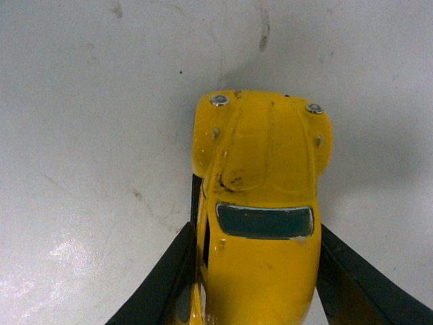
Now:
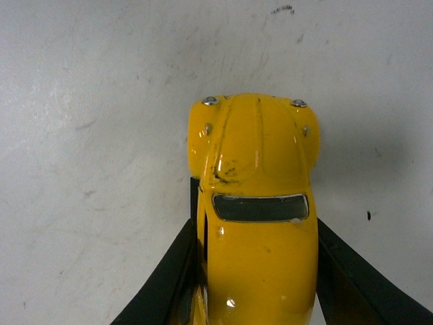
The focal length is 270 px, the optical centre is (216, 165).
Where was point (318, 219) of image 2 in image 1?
on the gripper
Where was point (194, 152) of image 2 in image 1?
moved
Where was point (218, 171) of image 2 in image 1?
moved
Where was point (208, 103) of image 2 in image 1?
moved
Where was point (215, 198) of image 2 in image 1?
moved
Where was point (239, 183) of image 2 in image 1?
moved
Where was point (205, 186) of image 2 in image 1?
moved
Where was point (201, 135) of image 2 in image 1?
moved
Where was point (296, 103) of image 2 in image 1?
moved
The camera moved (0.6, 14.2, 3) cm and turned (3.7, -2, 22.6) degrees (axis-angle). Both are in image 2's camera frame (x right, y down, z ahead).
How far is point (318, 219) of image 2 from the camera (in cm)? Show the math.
Same point in image 1: it moves with the camera, so can't triangulate
Depth by eye: about 8.6 cm
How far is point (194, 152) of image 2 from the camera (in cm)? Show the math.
Same point in image 1: it moved, so can't triangulate
Depth by eye: about 8.8 cm
